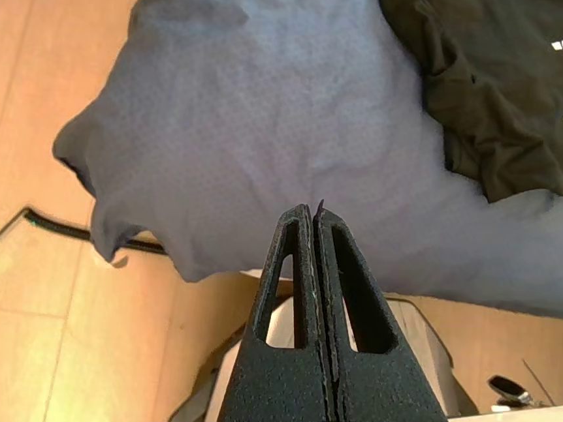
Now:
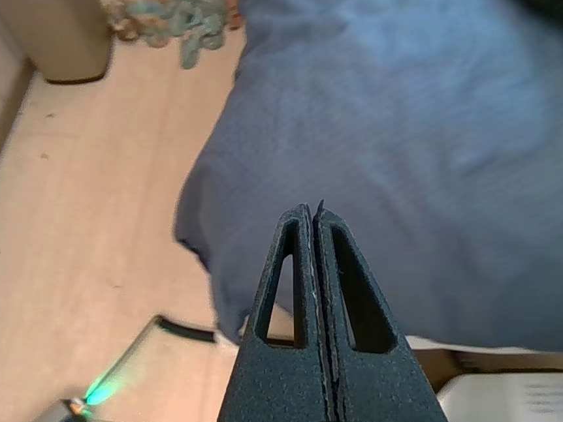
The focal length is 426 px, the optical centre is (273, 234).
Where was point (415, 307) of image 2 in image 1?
[261, 263]
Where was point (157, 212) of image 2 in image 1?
[27, 94]
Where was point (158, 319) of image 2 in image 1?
[27, 213]
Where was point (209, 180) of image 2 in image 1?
[99, 137]
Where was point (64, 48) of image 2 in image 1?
out of view
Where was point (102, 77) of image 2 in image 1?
out of view
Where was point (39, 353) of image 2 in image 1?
out of view
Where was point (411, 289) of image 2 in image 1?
[260, 252]
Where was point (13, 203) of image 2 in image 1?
out of view
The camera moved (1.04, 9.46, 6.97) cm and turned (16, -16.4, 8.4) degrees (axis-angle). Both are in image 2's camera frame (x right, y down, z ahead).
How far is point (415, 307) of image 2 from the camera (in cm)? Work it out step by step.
Match in image 1: (261, 263)
Lens distortion: small
Corrected for the turn = (261, 263) rotated by (-16, 16.4, -8.4) degrees = (403, 384)
Shift in y = 384 - 307 = 77 px
Pixels from centre = 384 - 234 = 150 px
Depth = (focal length × move down - pixels from centre × move ahead) / shift = (426 × 9.46 - 150 × 6.97) / 77 = (4029.96 - 1045.5) / 77 = 2984.46 / 77 = 38.8 cm
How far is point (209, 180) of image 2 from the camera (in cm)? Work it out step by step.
Match in image 1: (99, 137)
Lens distortion: small
Corrected for the turn = (99, 137) rotated by (-16, 16.4, -8.4) degrees = (229, 276)
Shift in y = 276 - 180 = 96 px
Pixels from centre = 276 - 234 = 42 px
Depth = (focal length × move down - pixels from centre × move ahead) / shift = (426 × 9.46 - 42 × 6.97) / 96 = (4029.96 - 292.74) / 96 = 3737.22 / 96 = 38.9 cm
